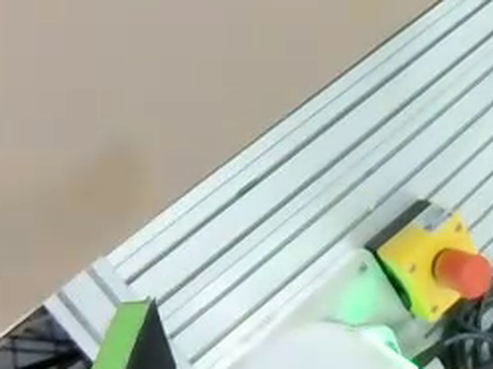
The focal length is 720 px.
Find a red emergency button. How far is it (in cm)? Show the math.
Position in the image: (464, 273)
Edges: (435, 266), (491, 280)
Apparent size = √((491 − 435)² + (280 − 266)²) = 58 px
True size ≈ 4.8 cm
Distance from the camera = focal length × true size / apparent size = 720 × 4.8 / 58 = 59.6 cm
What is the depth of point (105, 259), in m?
0.518
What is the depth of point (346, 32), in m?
0.451
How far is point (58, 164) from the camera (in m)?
0.363
